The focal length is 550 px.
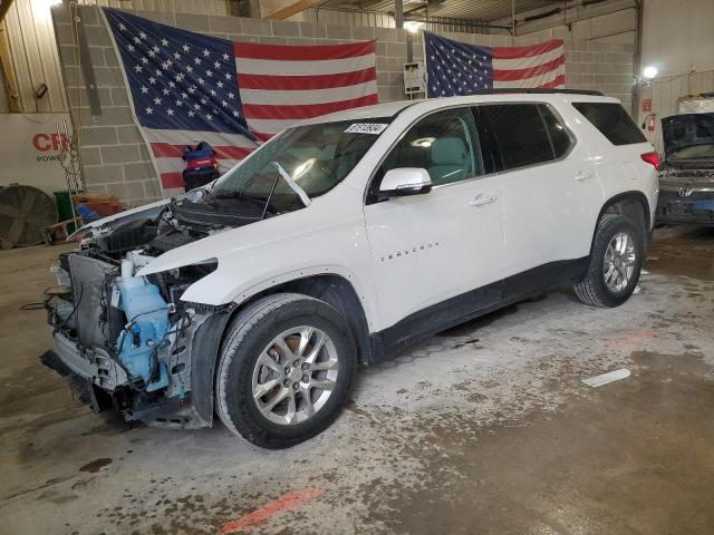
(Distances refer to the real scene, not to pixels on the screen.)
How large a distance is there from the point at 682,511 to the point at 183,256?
2383 millimetres

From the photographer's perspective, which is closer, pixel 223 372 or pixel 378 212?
pixel 223 372

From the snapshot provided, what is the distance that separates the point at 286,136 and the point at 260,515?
2.59 metres

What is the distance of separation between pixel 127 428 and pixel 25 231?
339 inches

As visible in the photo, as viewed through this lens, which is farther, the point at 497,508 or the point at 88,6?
the point at 88,6

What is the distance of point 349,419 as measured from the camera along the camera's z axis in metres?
3.07

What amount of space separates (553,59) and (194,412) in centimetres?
1121

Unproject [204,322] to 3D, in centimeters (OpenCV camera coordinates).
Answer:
(-71, 26, 255)

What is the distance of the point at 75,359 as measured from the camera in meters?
2.82

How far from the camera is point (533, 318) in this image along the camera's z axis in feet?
14.8

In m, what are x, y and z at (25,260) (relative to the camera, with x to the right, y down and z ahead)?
(-5.26, -0.12, 8.65)

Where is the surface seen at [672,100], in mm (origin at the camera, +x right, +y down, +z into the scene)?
(7910, -4186, 13688)

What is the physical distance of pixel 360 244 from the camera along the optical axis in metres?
2.89

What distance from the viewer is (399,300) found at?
10.2ft

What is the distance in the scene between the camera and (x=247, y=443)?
287 cm

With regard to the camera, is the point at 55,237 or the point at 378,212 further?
the point at 55,237

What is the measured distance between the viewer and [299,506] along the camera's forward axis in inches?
93.4

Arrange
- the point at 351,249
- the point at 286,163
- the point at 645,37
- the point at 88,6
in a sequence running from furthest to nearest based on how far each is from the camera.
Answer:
the point at 645,37 → the point at 88,6 → the point at 286,163 → the point at 351,249

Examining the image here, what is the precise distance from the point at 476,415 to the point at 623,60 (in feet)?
44.4

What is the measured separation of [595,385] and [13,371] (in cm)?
411

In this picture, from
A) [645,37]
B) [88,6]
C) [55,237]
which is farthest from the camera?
[645,37]

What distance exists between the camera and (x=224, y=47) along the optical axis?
7453 millimetres

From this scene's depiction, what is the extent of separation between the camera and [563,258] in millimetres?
4039
